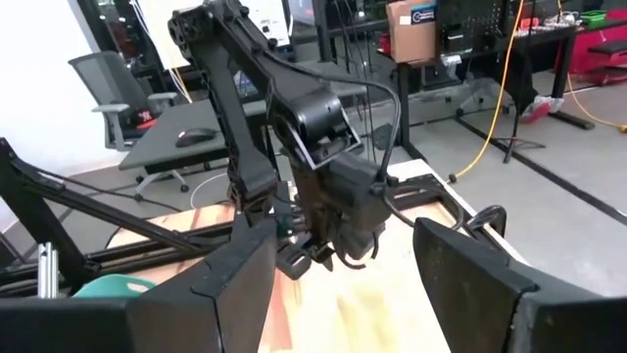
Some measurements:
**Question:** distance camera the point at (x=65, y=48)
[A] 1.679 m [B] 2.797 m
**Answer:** B

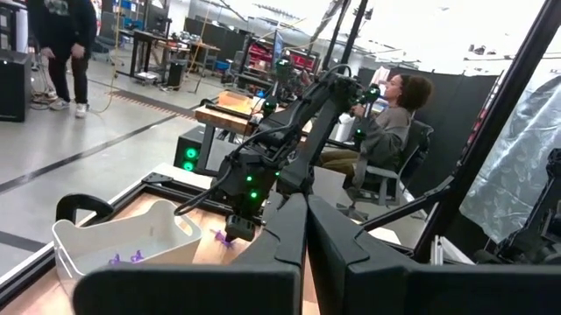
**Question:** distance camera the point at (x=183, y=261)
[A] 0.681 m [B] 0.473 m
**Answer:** B

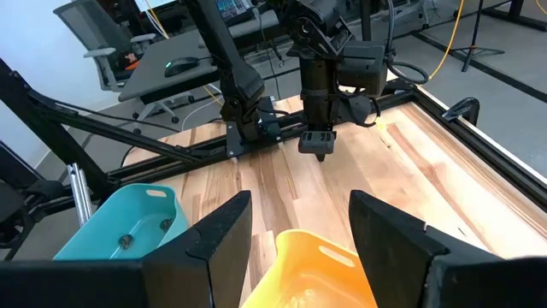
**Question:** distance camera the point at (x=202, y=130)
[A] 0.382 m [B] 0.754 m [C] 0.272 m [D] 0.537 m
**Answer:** B

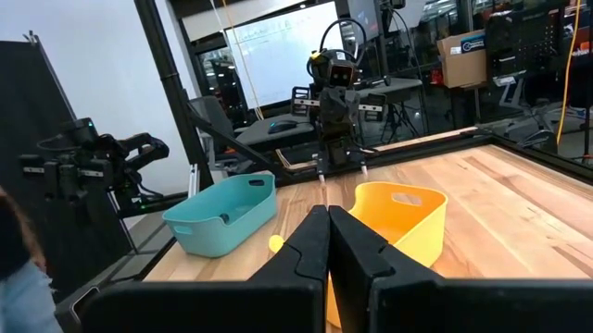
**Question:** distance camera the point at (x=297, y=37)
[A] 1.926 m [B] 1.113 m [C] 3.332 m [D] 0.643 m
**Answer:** C

